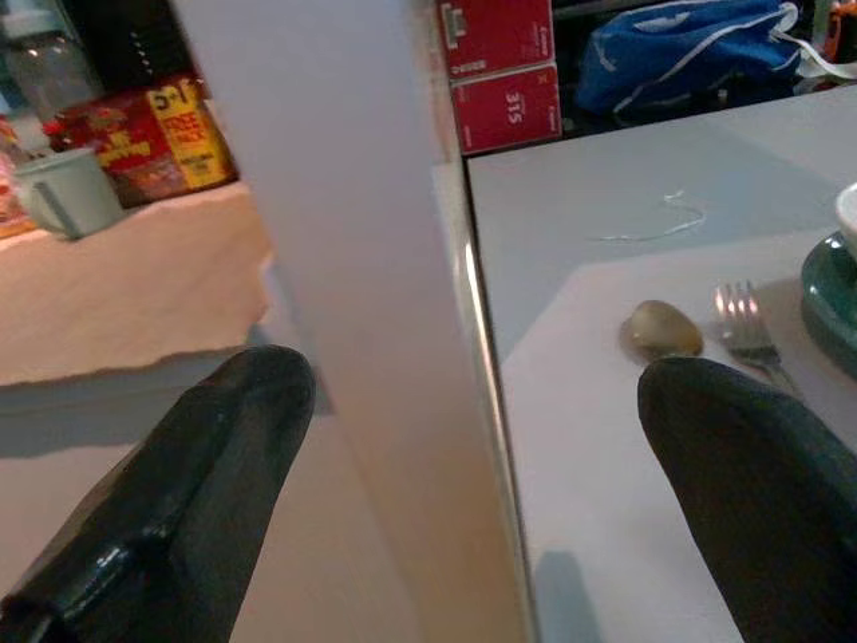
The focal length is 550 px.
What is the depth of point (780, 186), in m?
0.46
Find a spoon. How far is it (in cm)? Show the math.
Position in the image: (663, 328)
Edges: (619, 335), (695, 325)
Apparent span = √((695 − 619)² + (335 − 325)²) = 77 px
True span ≈ 4.2 cm
Depth = focal length × true span / apparent span = 550 × 4.2 / 77 = 30.0 cm
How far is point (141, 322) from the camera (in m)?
0.33
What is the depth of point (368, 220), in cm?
25.9
